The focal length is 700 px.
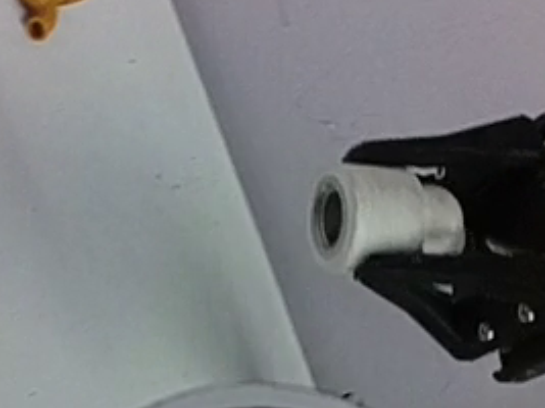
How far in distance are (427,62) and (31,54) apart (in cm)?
40.2

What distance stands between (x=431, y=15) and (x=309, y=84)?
0.155 metres

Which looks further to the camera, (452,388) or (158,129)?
(452,388)

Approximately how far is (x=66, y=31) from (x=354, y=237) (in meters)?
0.435

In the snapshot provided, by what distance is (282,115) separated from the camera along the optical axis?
781 millimetres

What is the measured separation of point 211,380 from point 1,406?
237mm

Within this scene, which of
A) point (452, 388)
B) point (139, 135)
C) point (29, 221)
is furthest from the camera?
point (452, 388)

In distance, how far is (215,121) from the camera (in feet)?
2.514

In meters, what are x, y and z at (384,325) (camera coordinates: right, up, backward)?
(0.127, -0.135, -0.766)

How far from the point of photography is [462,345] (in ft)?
0.829

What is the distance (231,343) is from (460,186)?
422mm

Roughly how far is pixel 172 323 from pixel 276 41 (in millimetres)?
360

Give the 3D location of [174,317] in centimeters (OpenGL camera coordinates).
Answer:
(-8.2, -9.4, -57.1)

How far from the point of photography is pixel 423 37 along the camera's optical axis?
714mm

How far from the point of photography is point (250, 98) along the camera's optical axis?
0.792 meters

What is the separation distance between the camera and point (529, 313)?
23.5 cm

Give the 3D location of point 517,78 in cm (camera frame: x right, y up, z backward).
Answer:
(25.0, 13.3, -68.1)

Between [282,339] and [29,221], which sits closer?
[29,221]

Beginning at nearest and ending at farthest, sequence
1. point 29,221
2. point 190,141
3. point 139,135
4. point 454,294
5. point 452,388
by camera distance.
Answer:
1. point 454,294
2. point 29,221
3. point 139,135
4. point 190,141
5. point 452,388

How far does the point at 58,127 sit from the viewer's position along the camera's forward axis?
20.56 inches

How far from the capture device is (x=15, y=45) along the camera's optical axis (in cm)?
50.7

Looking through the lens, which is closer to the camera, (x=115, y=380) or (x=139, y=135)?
(x=115, y=380)

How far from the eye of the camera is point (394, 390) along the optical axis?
2.524 ft
